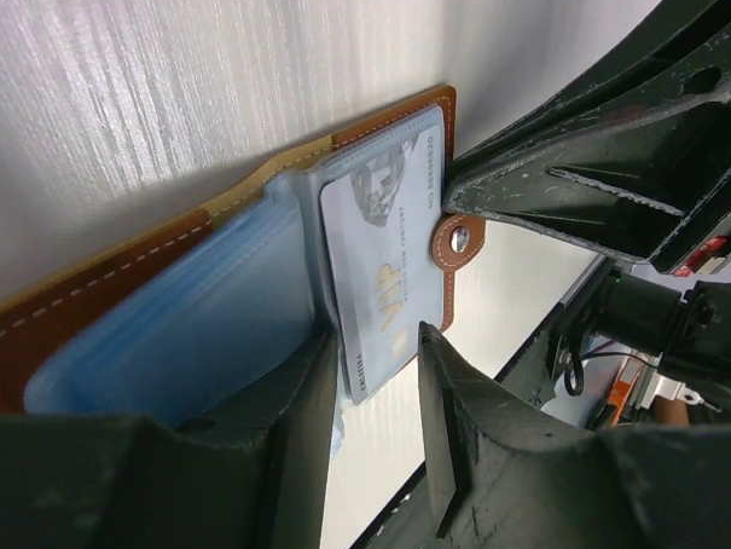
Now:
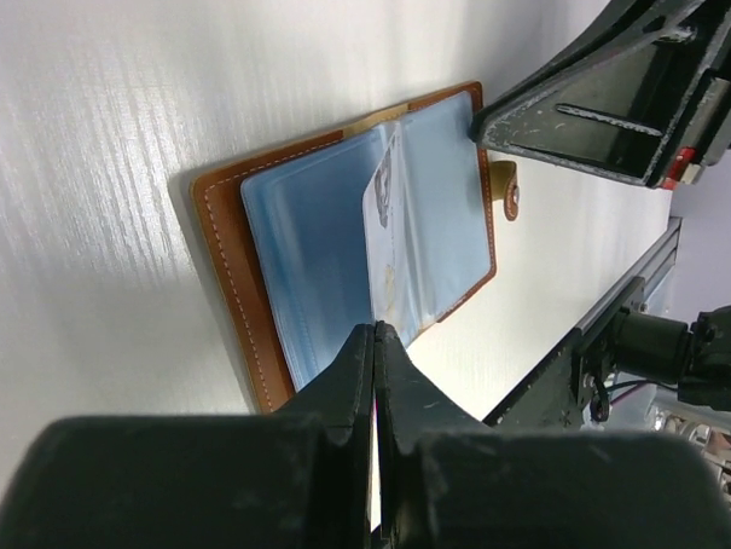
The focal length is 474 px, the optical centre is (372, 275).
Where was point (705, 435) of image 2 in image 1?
hidden
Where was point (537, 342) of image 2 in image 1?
[510, 343]
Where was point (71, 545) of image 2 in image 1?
on the gripper
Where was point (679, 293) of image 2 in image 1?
hidden
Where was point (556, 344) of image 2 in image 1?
[535, 328]
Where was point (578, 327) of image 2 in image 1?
[560, 303]
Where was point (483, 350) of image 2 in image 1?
hidden
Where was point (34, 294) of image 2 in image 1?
out of view
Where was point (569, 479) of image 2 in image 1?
on the gripper
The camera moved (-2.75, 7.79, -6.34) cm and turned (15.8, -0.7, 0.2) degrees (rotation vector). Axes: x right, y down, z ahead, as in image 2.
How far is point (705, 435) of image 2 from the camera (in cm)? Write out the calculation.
Same point in image 1: hidden, so can't triangulate
Depth ≈ 91.6 cm
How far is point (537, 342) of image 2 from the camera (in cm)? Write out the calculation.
Same point in image 1: (510, 343)
Lens distortion: small
Without the rotation = (510, 343) rotated by (-15.8, 0.7, -0.2) degrees = (529, 486)
Disparity in y = 486 − 342 = 144 px
Pixels from centre = 486 − 275 = 211 px
Depth = (focal length × move down − pixels from centre × move ahead) ÷ disparity = (474 × 7.79 − 211 × (-6.34)) ÷ 144 = (3692.46 − (-1337.74)) ÷ 144 = 5030.2 ÷ 144 = 34.9 cm
